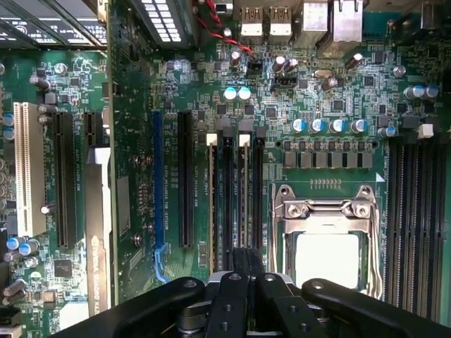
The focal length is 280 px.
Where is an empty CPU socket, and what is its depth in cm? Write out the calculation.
Pixel: (328, 246)
Edges: (284, 236), (375, 237)
Size in the image = sqrt((375 - 284)**2 + (237 - 236)**2) = 91 px
Actual size ~ 6.4 cm
Depth = focal length * actual size / size in the image = 280 * 6.4 / 91 = 19.7 cm
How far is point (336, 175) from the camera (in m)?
0.190
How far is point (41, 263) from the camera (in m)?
0.191
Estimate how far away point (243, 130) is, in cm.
18.3
